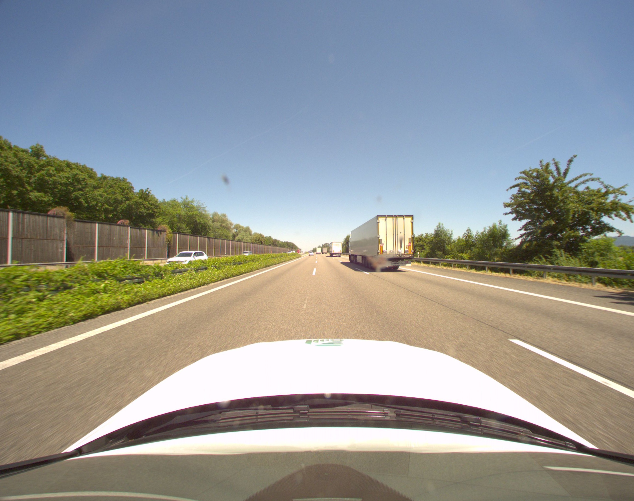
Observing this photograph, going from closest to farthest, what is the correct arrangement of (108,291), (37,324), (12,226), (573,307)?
(37,324), (573,307), (108,291), (12,226)

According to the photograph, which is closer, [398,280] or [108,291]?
[108,291]

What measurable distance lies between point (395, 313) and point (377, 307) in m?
0.73

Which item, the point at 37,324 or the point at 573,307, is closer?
the point at 37,324

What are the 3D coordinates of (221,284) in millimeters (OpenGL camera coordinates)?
(-4945, -1722, -11751)

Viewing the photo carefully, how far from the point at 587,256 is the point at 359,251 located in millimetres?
15287

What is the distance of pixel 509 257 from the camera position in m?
17.5

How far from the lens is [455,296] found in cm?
763

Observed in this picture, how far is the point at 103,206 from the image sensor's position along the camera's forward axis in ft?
108

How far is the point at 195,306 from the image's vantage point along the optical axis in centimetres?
681

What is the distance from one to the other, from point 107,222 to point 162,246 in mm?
7663

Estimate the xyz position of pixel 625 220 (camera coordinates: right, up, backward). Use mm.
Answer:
(16285, 1509, -12725)

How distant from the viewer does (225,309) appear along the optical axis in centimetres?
646

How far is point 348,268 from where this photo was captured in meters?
21.1

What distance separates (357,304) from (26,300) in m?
7.88

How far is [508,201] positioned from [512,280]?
8.45 meters

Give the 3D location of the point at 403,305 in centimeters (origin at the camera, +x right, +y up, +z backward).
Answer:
(229, -154, -661)

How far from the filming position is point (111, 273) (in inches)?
307

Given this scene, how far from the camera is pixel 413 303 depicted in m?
6.81

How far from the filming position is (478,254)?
20.2m

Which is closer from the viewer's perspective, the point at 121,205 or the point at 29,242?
the point at 29,242

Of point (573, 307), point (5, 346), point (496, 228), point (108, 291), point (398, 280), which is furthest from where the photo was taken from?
point (496, 228)

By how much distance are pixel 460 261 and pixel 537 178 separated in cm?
688
